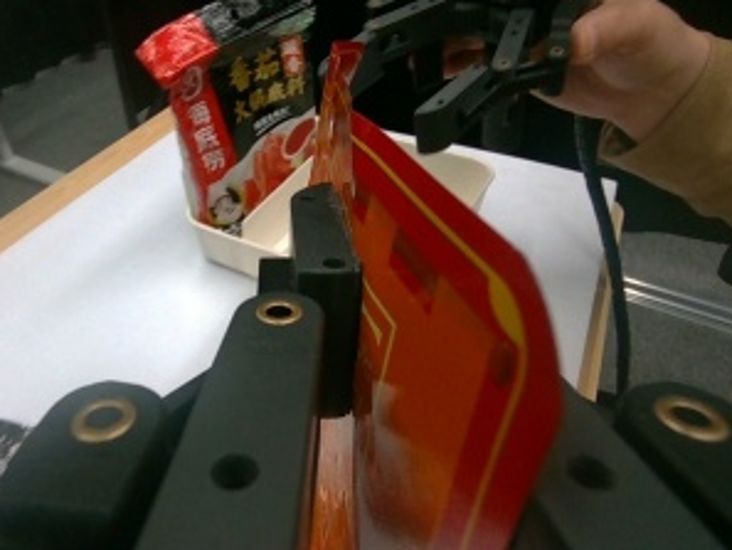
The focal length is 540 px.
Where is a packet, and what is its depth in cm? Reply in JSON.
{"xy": [225, 55], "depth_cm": 39.9}
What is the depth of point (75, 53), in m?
2.545
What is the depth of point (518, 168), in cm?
59.5
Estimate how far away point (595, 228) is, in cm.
51.5
